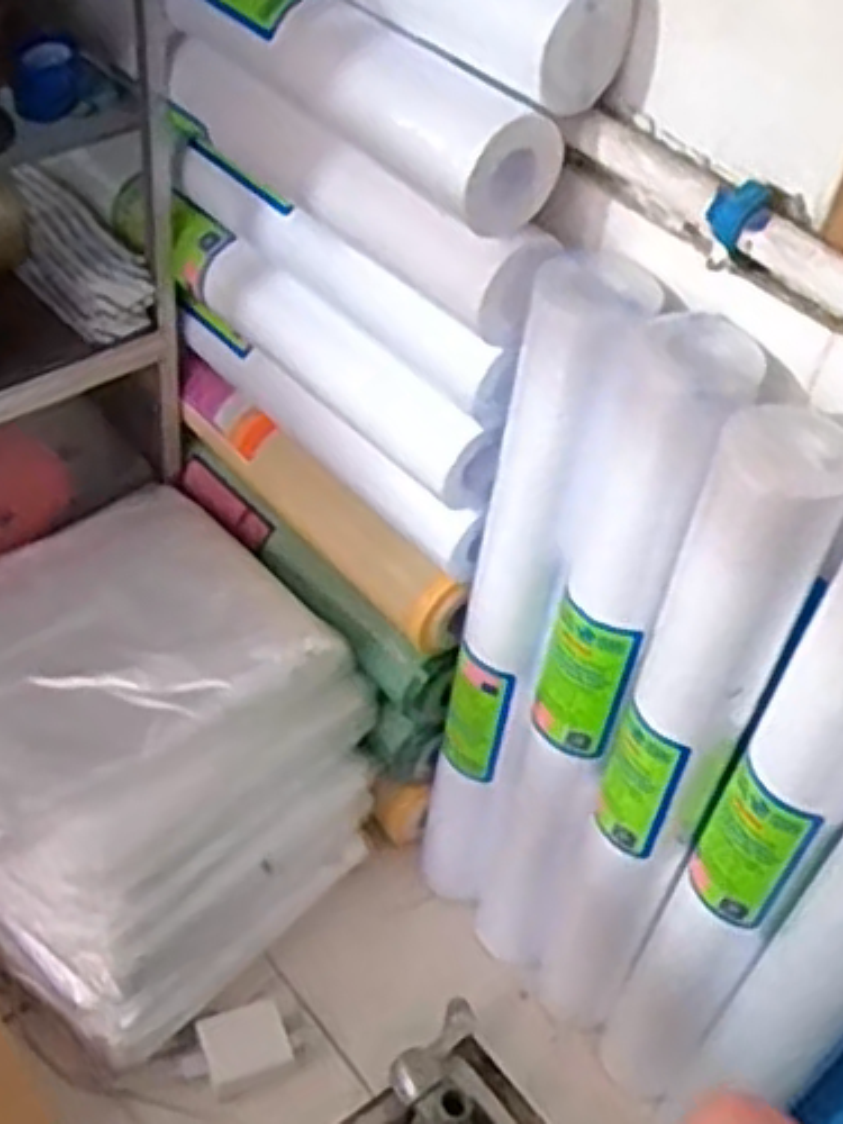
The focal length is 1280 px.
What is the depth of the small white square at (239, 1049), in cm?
83.4
